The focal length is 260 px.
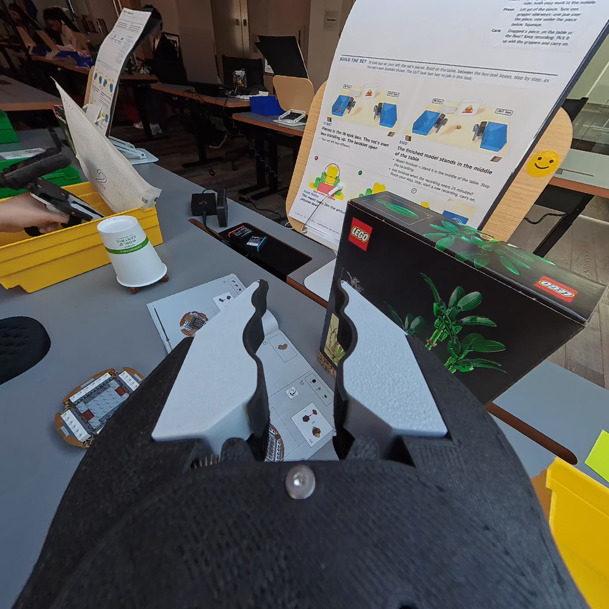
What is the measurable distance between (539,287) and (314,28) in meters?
5.817

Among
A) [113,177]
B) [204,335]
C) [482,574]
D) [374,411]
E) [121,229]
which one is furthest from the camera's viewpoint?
[113,177]

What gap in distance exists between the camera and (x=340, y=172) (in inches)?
15.75

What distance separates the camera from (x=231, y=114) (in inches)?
85.13

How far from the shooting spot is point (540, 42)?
0.250 meters

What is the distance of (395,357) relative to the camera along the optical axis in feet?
0.276

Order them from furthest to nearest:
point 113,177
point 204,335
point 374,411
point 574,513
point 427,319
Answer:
point 113,177 > point 574,513 > point 427,319 > point 204,335 > point 374,411

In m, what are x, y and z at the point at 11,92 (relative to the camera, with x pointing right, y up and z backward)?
(-1.665, 1.207, -1.452)

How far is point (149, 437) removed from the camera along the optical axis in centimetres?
6.2

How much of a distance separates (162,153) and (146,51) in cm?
154.6

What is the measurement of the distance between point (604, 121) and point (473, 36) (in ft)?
12.719

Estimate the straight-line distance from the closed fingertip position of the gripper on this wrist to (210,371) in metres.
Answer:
0.086

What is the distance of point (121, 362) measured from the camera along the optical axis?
39.6 centimetres

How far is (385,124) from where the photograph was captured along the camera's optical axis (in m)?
0.346

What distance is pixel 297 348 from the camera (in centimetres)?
43.6

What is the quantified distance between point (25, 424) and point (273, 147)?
2627 millimetres

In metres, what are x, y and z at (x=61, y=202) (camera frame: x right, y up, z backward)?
(-0.496, 0.208, -0.521)

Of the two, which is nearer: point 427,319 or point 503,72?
point 427,319

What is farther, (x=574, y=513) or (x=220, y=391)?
(x=574, y=513)

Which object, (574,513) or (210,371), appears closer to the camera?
(210,371)

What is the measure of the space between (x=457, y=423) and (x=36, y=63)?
6661mm

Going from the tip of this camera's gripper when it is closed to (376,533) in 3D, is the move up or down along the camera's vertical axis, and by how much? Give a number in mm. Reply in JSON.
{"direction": "down", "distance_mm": 52}

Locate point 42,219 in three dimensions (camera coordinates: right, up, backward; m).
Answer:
(-0.527, 0.172, -0.513)

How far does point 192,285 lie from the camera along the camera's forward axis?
53.3 cm

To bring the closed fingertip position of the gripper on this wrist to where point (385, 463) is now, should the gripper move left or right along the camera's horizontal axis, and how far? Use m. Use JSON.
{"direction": "right", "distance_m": 0.018}

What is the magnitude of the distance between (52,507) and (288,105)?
2.426 metres

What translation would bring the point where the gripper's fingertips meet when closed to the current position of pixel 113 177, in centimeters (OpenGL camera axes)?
(-40.5, 25.6, -39.0)
